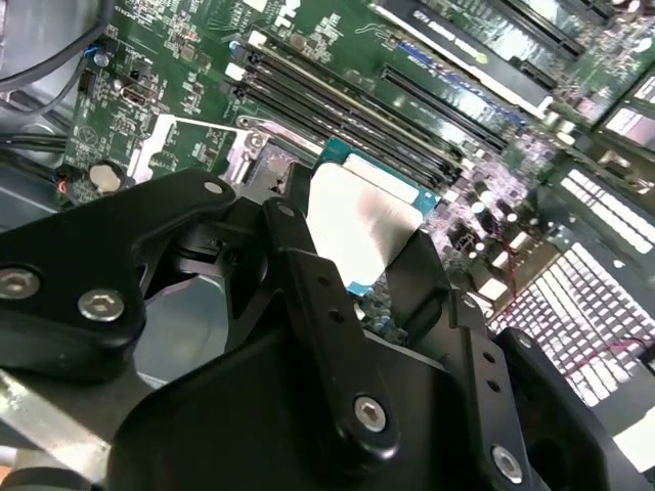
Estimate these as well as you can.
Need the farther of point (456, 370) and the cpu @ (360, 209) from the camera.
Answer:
the cpu @ (360, 209)
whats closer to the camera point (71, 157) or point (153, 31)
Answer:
point (153, 31)
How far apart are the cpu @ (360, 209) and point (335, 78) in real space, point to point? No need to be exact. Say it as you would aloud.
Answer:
one hundred twenty-four millimetres
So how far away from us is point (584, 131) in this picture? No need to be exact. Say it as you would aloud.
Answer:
two hundred forty-nine millimetres
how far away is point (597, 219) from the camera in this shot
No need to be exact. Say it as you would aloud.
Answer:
two hundred seventeen millimetres
